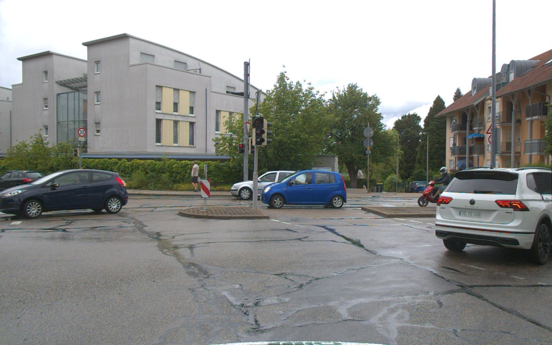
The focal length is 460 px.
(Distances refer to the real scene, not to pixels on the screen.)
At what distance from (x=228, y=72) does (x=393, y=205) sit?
35989 mm

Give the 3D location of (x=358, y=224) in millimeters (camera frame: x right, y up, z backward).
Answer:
(2247, -1487, -13346)

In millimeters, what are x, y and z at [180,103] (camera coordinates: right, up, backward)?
(-9303, 5847, -43158)

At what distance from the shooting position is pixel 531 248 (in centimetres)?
793

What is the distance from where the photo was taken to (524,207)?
7844 millimetres

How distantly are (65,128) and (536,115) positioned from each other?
45.2 metres

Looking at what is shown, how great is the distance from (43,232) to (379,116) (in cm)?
4133

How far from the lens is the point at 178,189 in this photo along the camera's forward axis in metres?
29.4

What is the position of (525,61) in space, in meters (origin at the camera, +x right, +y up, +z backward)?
(24.00, 10.09, -45.39)

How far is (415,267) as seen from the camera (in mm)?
7808

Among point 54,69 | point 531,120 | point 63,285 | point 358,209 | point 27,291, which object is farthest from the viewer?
point 54,69

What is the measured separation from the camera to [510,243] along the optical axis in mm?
7700

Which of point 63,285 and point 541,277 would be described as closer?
point 63,285

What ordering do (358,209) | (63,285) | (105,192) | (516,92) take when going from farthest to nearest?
(516,92)
(358,209)
(105,192)
(63,285)

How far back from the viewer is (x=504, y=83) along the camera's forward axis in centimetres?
4551

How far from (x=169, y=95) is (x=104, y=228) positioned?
31.0 m

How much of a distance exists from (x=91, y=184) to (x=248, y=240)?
773cm

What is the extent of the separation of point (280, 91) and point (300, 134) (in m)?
2.86

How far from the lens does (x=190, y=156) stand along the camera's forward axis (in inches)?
1411

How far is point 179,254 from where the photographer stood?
879 centimetres

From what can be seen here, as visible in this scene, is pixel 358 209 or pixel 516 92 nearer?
pixel 358 209

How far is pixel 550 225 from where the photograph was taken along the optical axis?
8463mm

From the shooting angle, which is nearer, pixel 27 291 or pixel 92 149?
pixel 27 291
